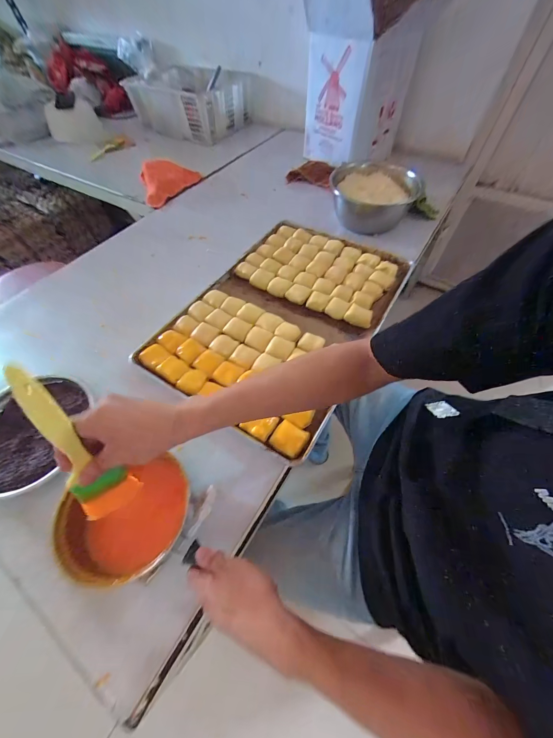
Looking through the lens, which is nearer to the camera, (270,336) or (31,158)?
(270,336)

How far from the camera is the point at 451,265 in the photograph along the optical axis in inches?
55.88

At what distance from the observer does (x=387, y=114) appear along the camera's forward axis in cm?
94.1

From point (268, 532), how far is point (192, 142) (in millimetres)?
1410

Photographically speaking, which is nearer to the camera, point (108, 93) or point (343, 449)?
point (343, 449)

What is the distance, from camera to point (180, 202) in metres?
0.93

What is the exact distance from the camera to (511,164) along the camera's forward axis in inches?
46.82

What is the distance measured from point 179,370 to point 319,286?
373 millimetres

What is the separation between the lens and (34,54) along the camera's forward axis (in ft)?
4.10

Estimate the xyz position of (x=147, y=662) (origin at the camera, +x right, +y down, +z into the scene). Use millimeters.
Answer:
(-158, 359, 331)

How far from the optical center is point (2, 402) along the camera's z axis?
1.513ft

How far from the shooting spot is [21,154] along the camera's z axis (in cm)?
104.7

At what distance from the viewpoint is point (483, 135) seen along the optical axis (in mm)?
1058

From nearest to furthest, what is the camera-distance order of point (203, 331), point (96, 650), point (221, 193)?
1. point (96, 650)
2. point (203, 331)
3. point (221, 193)

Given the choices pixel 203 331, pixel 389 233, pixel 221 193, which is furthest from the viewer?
pixel 221 193

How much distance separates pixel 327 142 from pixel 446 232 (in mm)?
718

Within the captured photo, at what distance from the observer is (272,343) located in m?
0.55

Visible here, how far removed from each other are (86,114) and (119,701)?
1778mm

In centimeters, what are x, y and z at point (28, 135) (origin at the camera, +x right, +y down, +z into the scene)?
(-97.0, -91.3, 105.7)

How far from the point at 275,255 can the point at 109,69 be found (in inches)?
47.52

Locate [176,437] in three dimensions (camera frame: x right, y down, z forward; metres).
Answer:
(-0.104, 0.071, 0.281)

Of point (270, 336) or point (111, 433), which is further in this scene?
point (270, 336)

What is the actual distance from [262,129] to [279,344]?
1.13 m
